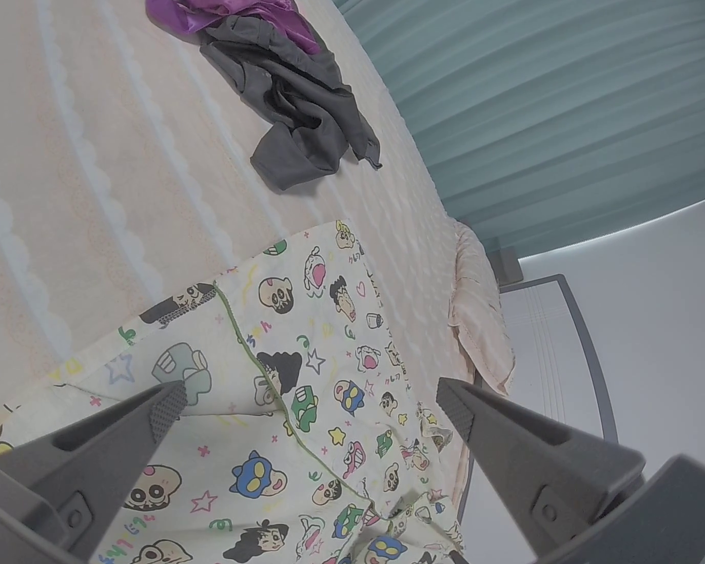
The camera is separated from the surface at 279,263 by 27.1 cm.
The surface at 510,341 has a depth from the camera of 95.7 cm.
Seen from the camera, the surface at 431,146 lies at a depth of 134.4 cm.
The surface at 112,87 has a depth from the camera of 13.6 cm.
Looking at the surface at 182,260 and the surface at 253,300, what sits nearer the lens is the surface at 182,260.
